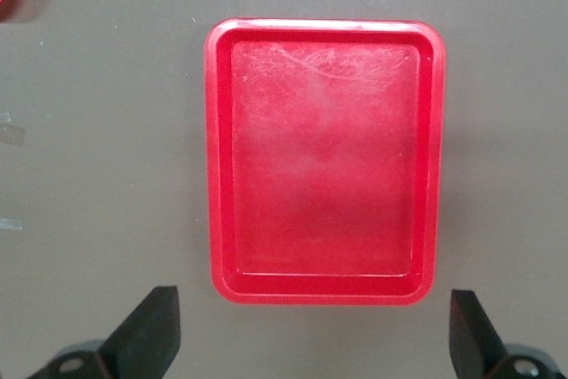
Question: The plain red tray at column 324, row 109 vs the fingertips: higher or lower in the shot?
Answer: Higher.

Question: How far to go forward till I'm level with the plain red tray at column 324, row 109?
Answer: 38.5 cm forward.

